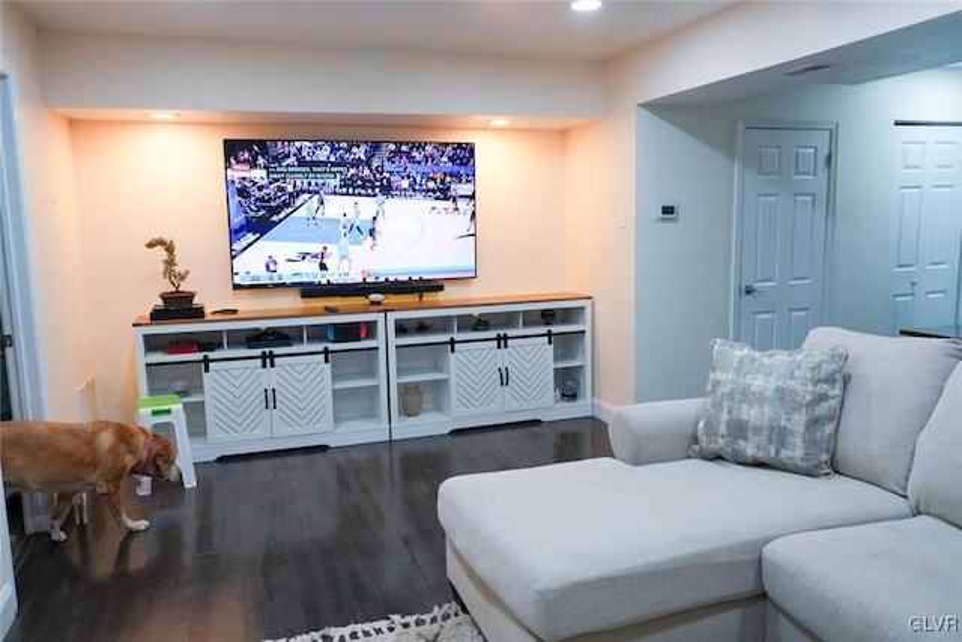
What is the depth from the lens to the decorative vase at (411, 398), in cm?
477.0
